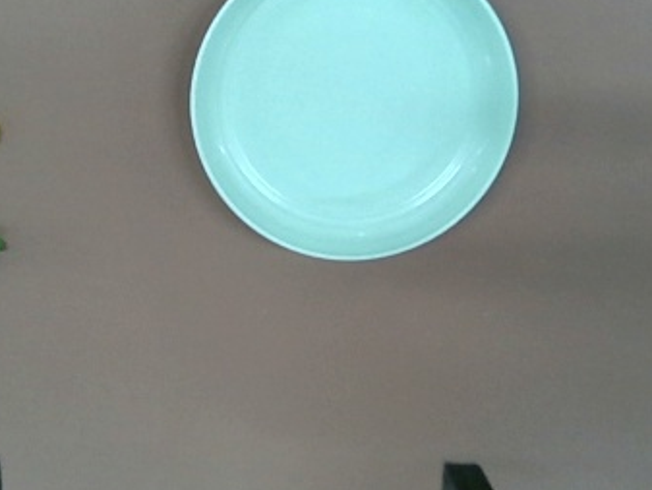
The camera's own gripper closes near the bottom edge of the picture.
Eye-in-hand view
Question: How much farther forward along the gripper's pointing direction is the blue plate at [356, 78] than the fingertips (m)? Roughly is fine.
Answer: 0.32

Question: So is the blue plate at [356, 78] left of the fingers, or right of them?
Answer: right

